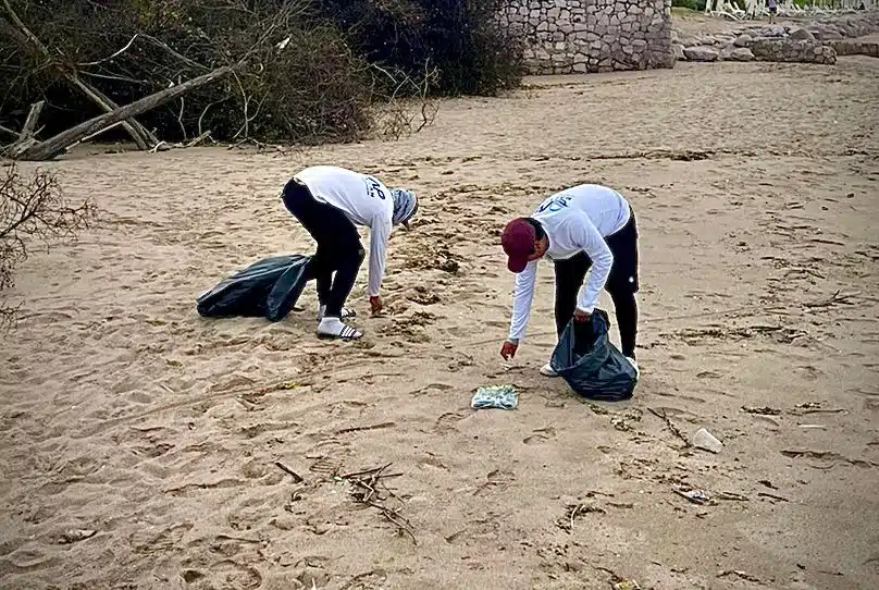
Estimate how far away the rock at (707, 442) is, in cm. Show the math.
Opposite edges: (694, 432), (719, 453)
Actual span ≈ 14.6 cm
Span in pixels = √((719 - 694)² + (453 - 432)²) = 33 px
Focal length ≈ 960 px
Distance from the camera = focal length · actual span / span in pixels = 960 · 14.6 / 33 = 424.7 cm
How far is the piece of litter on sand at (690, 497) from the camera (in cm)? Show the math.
Opposite edges: (674, 489), (710, 501)
Actual span ≈ 15.3 cm
Span in pixels = √((710 - 674)² + (501 - 489)²) = 38 px
Distance from the camera = focal length · actual span / span in pixels = 960 · 15.3 / 38 = 386.5 cm
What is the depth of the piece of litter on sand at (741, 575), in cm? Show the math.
Opposite edges: (717, 574), (760, 580)
Actual span ≈ 15.2 cm
Span in pixels = √((760 - 717)² + (580 - 574)²) = 43 px
Distance from the camera = focal length · actual span / span in pixels = 960 · 15.2 / 43 = 339.3 cm
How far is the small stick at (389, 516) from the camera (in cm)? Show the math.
Opposite edges: (365, 500), (417, 544)
Actual span ≈ 26.3 cm
Span in pixels = √((417 - 365)² + (544 - 500)²) = 68 px
Distance from the camera = focal length · actual span / span in pixels = 960 · 26.3 / 68 = 371.3 cm
